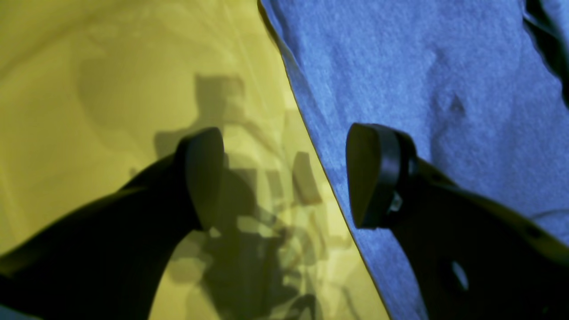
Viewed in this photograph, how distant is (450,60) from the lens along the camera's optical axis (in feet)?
0.65

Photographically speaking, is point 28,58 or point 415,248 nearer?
point 415,248

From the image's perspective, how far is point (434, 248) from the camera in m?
0.07

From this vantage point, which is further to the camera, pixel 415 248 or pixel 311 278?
pixel 311 278

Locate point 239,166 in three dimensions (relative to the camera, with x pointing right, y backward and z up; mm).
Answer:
(-43, -212, -3)

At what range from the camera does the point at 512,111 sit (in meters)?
0.20

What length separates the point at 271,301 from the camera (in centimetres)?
21.5

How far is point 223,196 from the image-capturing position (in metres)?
0.21

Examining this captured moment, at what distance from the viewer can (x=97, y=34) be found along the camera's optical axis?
21.2 cm

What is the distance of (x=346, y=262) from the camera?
212 mm

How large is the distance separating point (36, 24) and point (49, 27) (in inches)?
0.54

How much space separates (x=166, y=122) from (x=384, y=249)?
221 mm

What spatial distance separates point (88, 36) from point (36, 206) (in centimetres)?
16.3

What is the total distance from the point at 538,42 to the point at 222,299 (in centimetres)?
34.5

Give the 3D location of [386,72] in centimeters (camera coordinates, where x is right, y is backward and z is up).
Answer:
(8.2, -20.2, 7.6)

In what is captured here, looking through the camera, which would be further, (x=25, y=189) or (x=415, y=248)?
(x=25, y=189)

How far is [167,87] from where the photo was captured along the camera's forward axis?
21.1 cm

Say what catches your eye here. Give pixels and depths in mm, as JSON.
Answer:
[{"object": "yellow table", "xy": [90, 89], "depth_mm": 214}]
